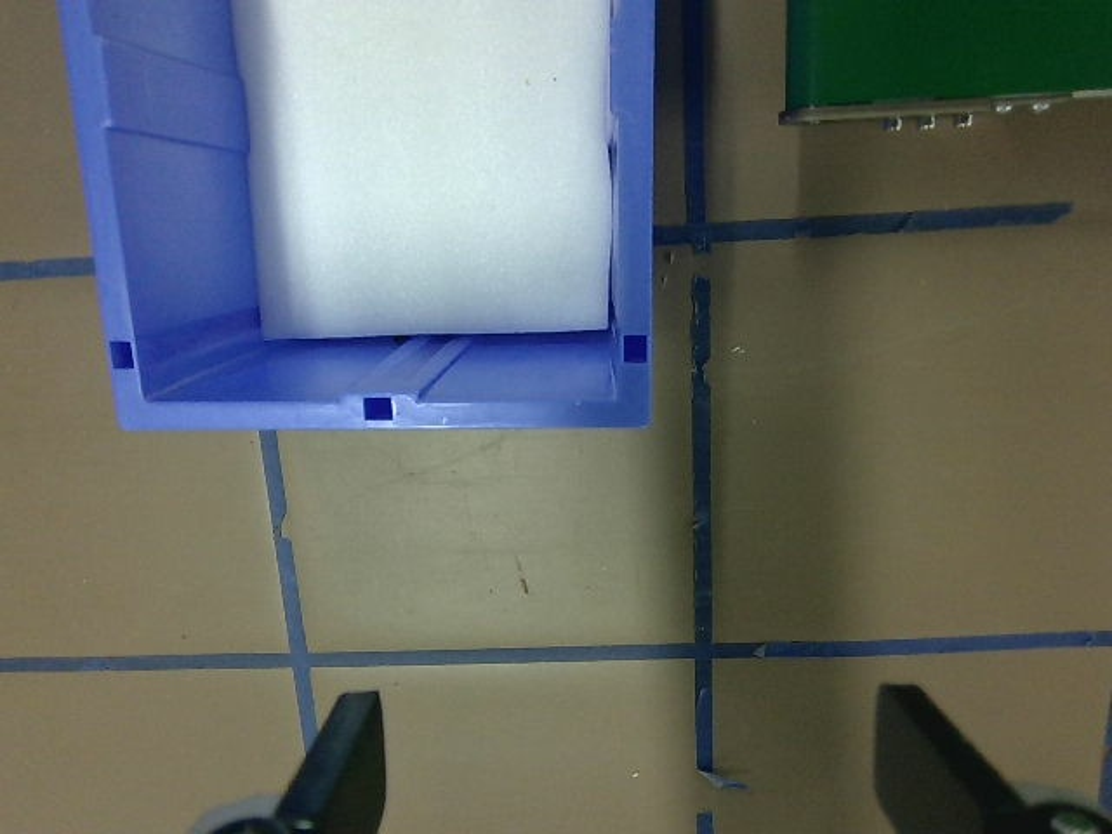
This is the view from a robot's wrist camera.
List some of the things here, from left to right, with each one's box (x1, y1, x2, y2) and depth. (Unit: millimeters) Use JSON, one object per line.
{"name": "blue plastic bin", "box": [59, 0, 655, 429], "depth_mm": 310}
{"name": "white foam sheet", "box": [233, 0, 612, 339], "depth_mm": 380}
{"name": "green box", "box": [782, 0, 1112, 123], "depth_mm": 323}

